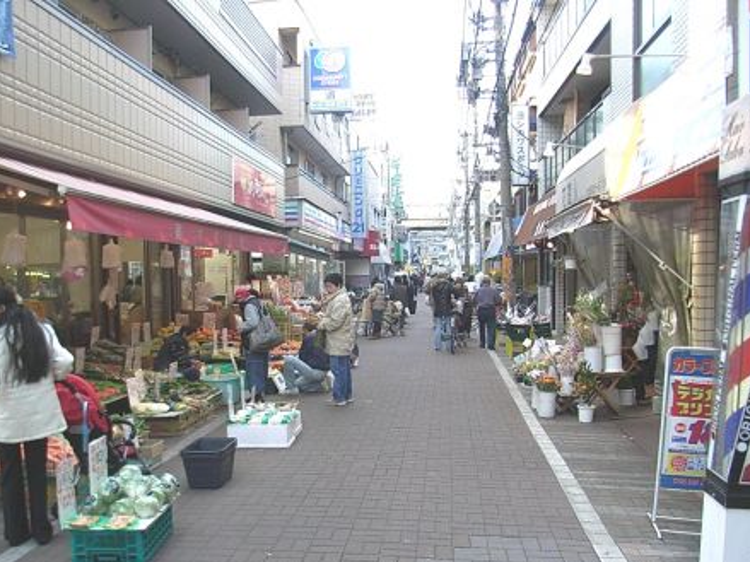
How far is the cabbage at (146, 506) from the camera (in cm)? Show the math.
Endpoints: (133, 506), (162, 506)
Real size ≈ 20.3 cm
Size in pixels = 162 - 133 = 29 px
Focal length ≈ 700 px
Distance = focal length × real size / size in pixels = 700 × 20.3 / 29 = 490.0 cm
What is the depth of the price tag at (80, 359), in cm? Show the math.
Endpoints: (79, 346), (79, 374)
Real size ≈ 39.5 cm
Size in pixels = 374 - 346 = 28 px
Distance = focal length × real size / size in pixels = 700 × 39.5 / 28 = 987.5 cm
